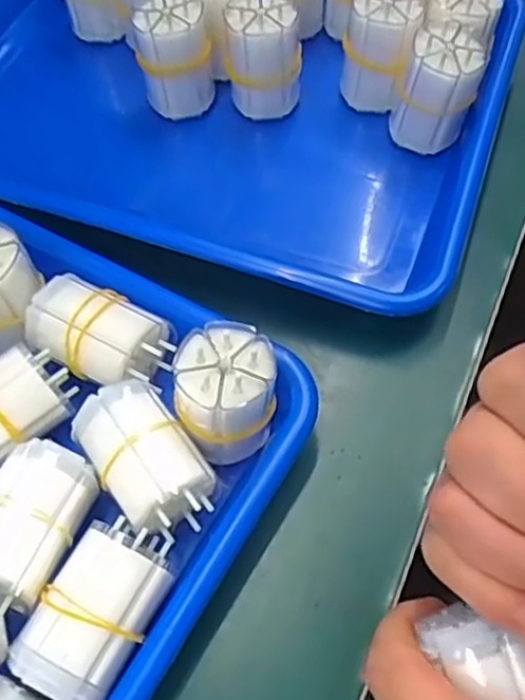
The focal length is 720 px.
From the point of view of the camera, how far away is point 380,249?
1.203 ft

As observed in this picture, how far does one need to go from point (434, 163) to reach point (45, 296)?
0.728 feet

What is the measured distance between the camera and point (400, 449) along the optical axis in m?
0.321

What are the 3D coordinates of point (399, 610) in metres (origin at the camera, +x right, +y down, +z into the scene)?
(0.049, 0.092, 0.250)

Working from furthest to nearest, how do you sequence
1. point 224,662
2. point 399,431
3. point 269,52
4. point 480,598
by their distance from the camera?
point 269,52 > point 399,431 > point 224,662 > point 480,598

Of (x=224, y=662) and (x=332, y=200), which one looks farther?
(x=332, y=200)

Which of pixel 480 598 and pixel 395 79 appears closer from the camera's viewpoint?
pixel 480 598

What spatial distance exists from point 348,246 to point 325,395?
0.085m

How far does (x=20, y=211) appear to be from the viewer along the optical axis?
359 millimetres

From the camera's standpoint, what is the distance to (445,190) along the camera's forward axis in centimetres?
39.2

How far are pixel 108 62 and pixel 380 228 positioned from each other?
0.785 feet

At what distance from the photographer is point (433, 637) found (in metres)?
0.229

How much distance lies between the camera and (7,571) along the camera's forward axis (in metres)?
0.258

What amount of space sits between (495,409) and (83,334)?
0.178 metres

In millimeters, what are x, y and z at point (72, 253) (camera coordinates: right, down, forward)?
(-91, -46, 345)

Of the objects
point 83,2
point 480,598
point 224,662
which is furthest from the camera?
point 83,2

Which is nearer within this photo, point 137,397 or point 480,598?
point 480,598

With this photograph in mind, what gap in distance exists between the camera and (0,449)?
29.7 centimetres

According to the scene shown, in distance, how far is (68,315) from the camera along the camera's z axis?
1.038 ft

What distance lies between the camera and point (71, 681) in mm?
245

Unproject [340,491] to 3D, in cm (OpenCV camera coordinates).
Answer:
(3.4, 6.2, 30.9)

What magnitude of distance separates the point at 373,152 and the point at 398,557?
0.750ft

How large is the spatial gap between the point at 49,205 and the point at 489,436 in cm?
24.8
